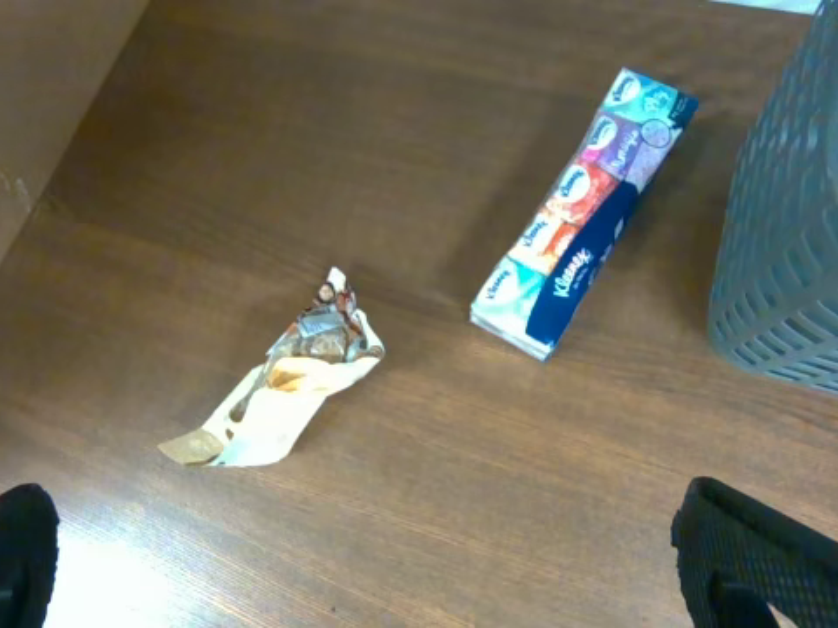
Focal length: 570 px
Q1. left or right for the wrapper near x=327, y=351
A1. Left, I think.

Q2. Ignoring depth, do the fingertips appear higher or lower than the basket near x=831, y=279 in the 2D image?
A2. The fingertips are lower in the 2D image.

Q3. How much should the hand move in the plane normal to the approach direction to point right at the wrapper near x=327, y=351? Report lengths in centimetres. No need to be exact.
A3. Shift 5 centimetres left and 15 centimetres down.

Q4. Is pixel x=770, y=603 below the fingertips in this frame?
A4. Yes.

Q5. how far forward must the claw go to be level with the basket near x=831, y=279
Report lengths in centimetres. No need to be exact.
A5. Roughly 18 centimetres.

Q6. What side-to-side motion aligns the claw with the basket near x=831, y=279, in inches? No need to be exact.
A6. 8 inches right, roughly.

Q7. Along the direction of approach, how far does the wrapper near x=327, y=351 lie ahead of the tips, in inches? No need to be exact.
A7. Approx. 13 inches.

